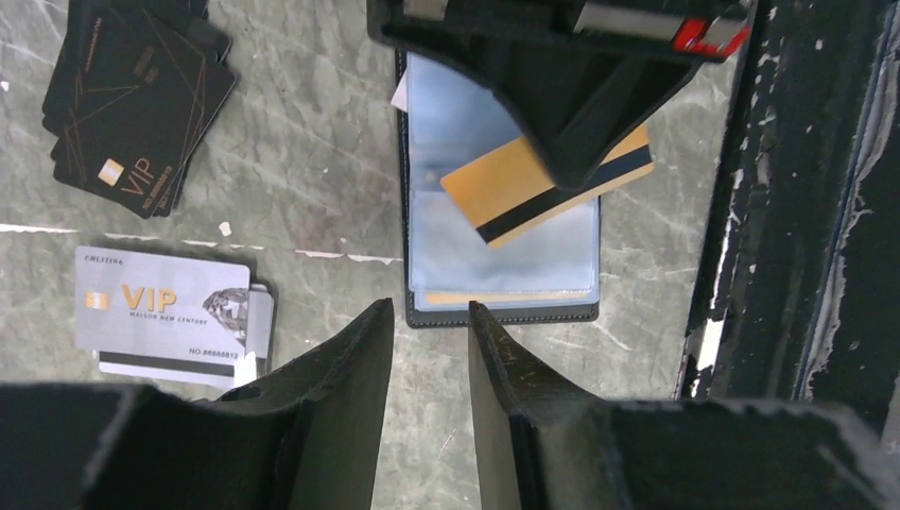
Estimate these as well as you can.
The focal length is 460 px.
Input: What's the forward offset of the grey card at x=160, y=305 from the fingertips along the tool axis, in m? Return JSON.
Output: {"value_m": 0.046}
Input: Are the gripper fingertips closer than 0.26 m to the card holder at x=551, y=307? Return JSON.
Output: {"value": true}
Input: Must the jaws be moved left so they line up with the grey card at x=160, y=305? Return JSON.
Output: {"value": true}
